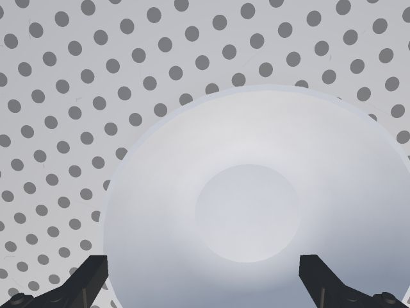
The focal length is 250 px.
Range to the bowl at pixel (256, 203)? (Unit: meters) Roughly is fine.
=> About 0.18 meters.
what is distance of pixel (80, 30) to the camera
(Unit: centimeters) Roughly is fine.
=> About 16 centimeters.
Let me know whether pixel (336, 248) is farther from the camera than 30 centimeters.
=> No.
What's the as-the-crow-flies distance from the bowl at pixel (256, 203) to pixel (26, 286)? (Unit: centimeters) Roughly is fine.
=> About 20 centimeters.
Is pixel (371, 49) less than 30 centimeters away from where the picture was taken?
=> Yes.
